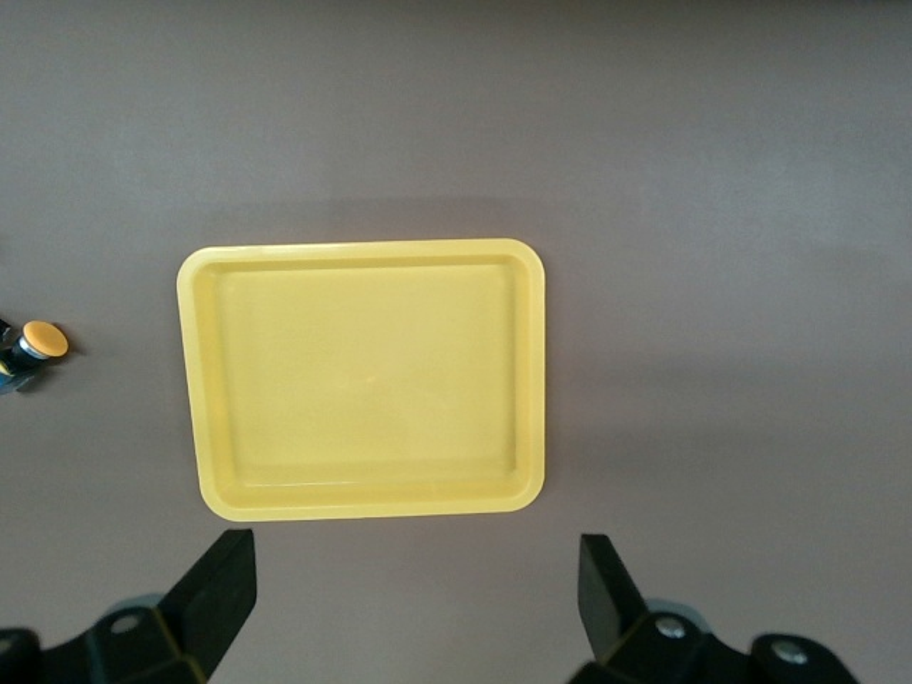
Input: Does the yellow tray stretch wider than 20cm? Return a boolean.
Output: true
